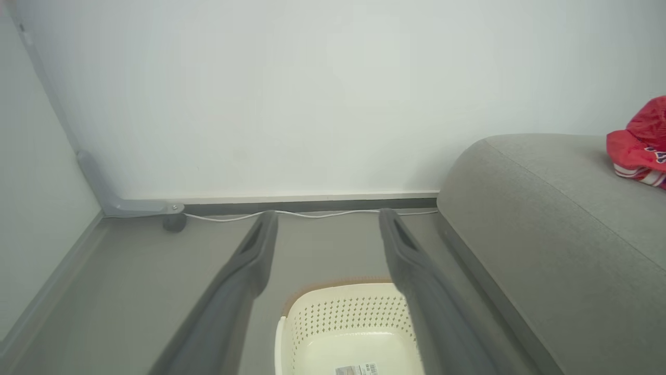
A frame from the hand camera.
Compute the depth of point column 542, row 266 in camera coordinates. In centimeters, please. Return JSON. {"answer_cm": 43.3}
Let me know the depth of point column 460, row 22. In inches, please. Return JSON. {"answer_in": 22.8}
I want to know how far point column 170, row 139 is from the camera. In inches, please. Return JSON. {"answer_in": 25.5}
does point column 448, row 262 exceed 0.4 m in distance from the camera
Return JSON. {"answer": true}
